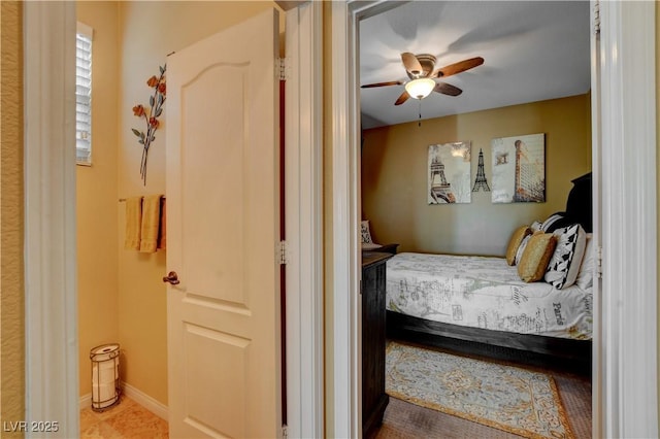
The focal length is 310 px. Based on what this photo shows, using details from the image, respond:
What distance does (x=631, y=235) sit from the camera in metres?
0.84

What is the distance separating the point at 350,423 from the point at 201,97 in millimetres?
1652

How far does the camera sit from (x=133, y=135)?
2135mm

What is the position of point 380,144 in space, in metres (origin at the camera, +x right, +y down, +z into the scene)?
(0.86, -1.29, 5.29)

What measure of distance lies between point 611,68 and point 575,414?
2219 mm

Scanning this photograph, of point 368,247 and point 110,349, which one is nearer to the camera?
point 110,349

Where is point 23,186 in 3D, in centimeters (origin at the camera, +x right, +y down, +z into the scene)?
(-42, -5, 42)

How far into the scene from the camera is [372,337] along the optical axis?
1.84 meters

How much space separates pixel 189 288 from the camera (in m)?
1.57

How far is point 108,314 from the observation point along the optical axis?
2230 millimetres

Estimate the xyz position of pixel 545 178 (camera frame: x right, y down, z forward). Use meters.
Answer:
(2.86, -0.54, 4.06)

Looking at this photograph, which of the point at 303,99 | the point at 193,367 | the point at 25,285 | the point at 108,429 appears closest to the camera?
the point at 25,285

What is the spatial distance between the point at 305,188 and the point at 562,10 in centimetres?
241

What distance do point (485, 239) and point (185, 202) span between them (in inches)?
163

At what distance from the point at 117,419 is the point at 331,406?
5.38 ft

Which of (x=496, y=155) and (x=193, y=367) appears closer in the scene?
(x=193, y=367)

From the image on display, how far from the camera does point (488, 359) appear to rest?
279 centimetres

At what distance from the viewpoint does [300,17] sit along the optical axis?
4.25 feet

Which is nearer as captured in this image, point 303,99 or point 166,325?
point 303,99

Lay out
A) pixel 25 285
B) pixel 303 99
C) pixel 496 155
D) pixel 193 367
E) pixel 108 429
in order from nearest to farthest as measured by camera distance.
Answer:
1. pixel 25 285
2. pixel 303 99
3. pixel 193 367
4. pixel 108 429
5. pixel 496 155

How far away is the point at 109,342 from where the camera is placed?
225cm

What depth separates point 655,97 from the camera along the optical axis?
82 cm

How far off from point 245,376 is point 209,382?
0.86ft
